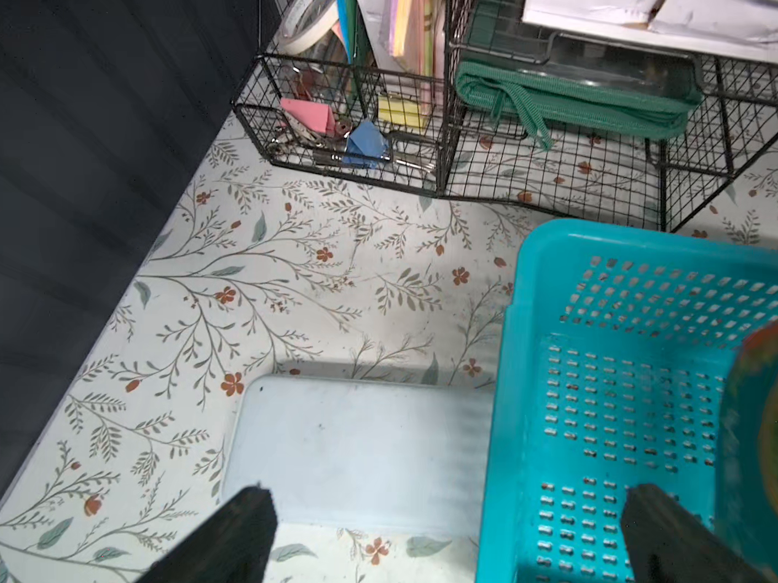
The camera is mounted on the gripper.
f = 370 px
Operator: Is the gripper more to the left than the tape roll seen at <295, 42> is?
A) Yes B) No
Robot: B
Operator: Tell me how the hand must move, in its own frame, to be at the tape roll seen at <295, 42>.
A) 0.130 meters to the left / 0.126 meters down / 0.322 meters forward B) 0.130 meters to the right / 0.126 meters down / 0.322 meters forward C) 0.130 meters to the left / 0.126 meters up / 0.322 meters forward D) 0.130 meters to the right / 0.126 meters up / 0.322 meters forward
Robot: C
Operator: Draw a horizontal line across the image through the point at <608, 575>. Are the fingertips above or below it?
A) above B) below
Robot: A
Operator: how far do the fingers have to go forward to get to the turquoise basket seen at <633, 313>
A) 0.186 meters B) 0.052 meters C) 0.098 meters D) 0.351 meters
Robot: A
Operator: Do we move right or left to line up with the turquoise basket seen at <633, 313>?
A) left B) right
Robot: B
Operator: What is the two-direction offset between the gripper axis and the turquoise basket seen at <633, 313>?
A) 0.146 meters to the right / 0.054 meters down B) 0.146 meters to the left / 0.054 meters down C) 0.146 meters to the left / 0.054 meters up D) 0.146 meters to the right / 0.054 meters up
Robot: A
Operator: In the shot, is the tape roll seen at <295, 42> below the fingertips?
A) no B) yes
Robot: A
